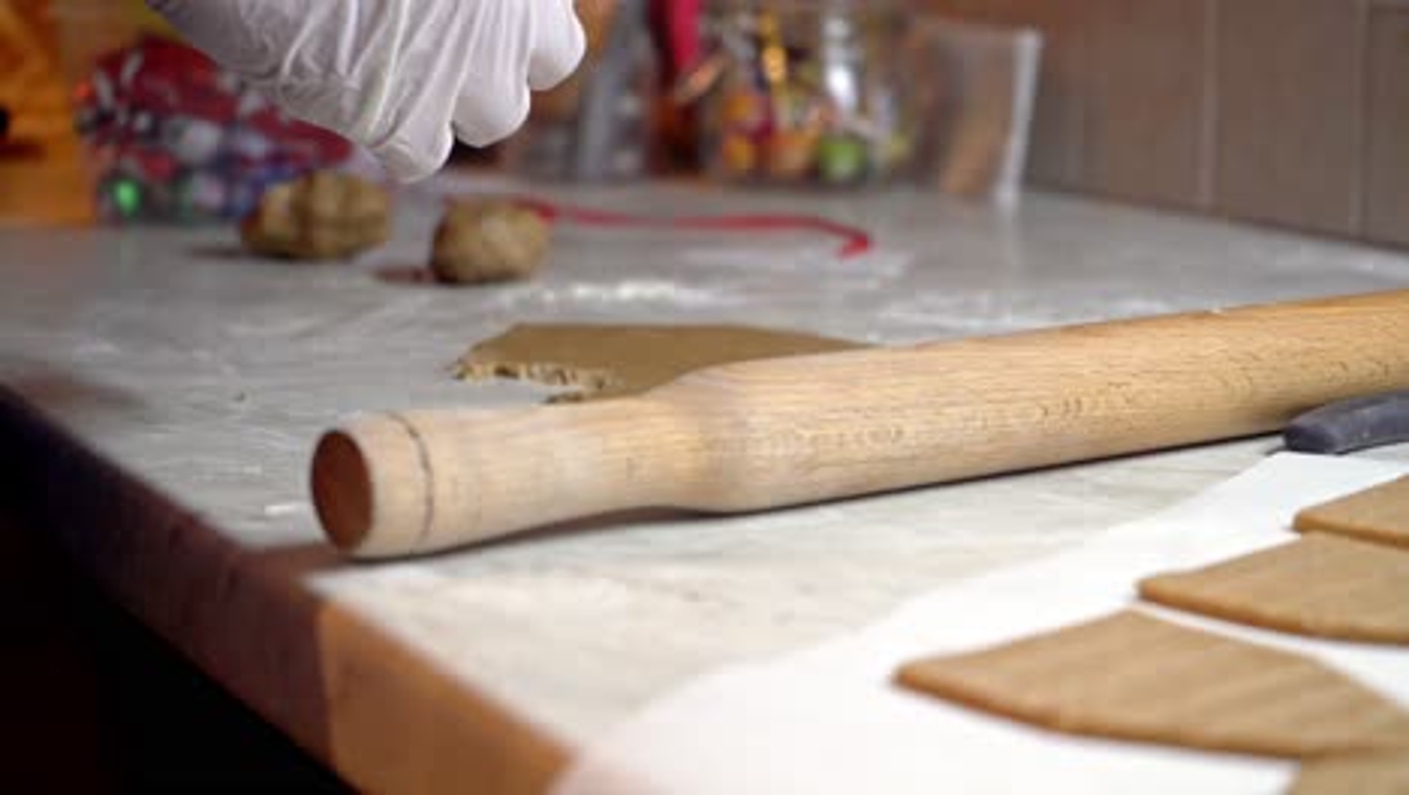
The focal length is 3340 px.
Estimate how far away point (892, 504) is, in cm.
109.7
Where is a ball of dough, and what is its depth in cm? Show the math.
Pixel: (317, 218)
Edge pixels: (242, 227), (389, 209)
Span in the image = √((389 − 242)² + (227 − 209)²) = 148 px
True span ≈ 6.8 cm
Distance from the camera = focal length × true span ÷ span in the image = 3340 × 6.8 ÷ 148 = 153.5 cm
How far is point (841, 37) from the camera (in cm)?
180.3
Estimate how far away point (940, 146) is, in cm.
186.1
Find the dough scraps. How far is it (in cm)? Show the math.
Pixel: (627, 353)
Edge pixels: (459, 362), (859, 344)
Span in the image = √((859 − 459)² + (362 − 344)²) = 400 px
True span ≈ 15.4 cm
Distance from the camera = focal length × true span ÷ span in the image = 3340 × 15.4 ÷ 400 = 128.6 cm
